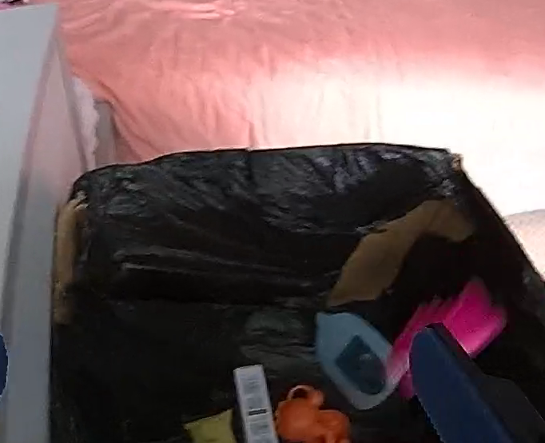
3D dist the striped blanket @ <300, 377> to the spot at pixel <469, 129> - no striped blanket visible
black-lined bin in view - yes
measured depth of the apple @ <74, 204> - apple not visible
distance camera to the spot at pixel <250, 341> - 0.478m
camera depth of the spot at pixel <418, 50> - 0.877m
